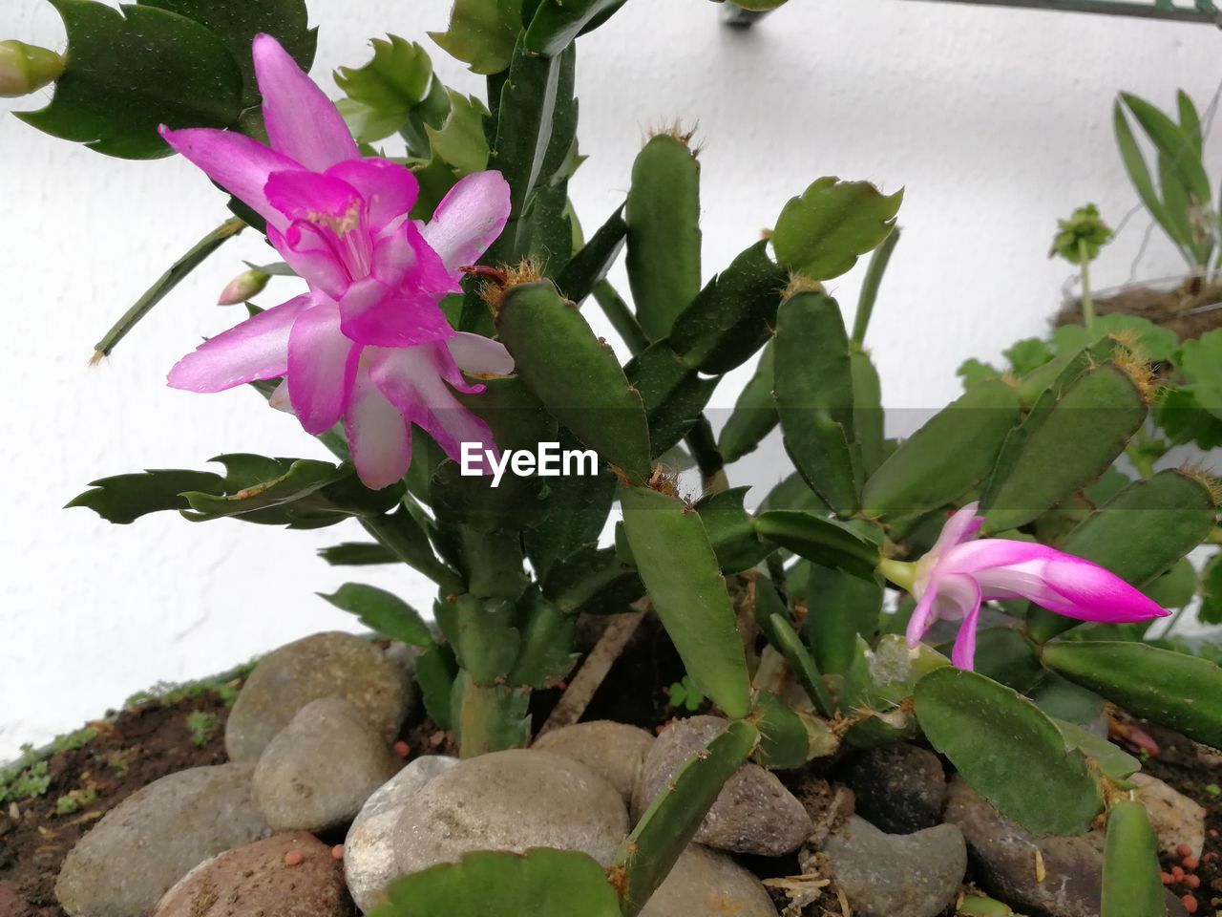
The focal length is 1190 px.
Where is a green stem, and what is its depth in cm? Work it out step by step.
Position in the image: (166, 284)
Edges: (93, 354), (236, 218)
Size in pixels = √((236 - 93)² + (354 - 218)²) = 197 px
Actual size ≈ 4.0 cm
Distance = focal length × actual size / size in pixels = 1190 × 4.0 / 197 = 24.2 cm
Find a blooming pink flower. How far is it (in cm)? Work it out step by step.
Position in the image: (348, 278)
Edges: (257, 39), (407, 465)
Size in pixels = √((407 - 257)² + (465 - 39)²) = 452 px
Actual size ≈ 7.4 cm
Distance = focal length × actual size / size in pixels = 1190 × 7.4 / 452 = 19.5 cm
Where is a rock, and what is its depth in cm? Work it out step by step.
Position in the image: (509, 810)
Edges: (396, 824), (621, 799)
Size in pixels = √((621 - 396)² + (824 - 799)²) = 226 px
Actual size ≈ 4.5 cm
Distance = focal length × actual size / size in pixels = 1190 × 4.5 / 226 = 23.7 cm
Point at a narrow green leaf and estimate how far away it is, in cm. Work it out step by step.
Position in the image: (688, 594)
Edges: (642, 489), (740, 716)
Size in pixels = √((740 - 642)² + (716 - 489)²) = 247 px
Actual size ≈ 4.6 cm
Distance = focal length × actual size / size in pixels = 1190 × 4.6 / 247 = 22.2 cm
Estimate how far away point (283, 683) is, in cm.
31.7
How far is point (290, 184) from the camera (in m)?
0.18
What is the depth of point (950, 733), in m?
0.22
